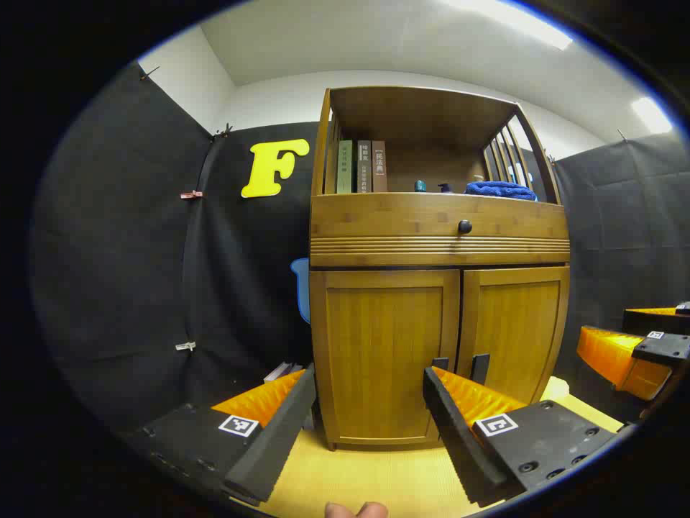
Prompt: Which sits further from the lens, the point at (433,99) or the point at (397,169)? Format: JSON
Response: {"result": "point at (397,169)"}

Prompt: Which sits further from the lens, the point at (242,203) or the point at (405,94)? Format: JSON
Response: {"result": "point at (242,203)"}

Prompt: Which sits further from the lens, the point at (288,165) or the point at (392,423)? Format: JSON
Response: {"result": "point at (288,165)"}

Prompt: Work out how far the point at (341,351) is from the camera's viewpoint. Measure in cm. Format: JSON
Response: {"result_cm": 41.7}

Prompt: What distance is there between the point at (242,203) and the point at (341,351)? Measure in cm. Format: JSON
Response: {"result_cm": 79.3}

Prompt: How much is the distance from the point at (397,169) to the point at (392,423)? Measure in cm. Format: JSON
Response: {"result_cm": 92.3}

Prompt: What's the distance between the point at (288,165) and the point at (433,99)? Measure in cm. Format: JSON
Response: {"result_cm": 65.2}

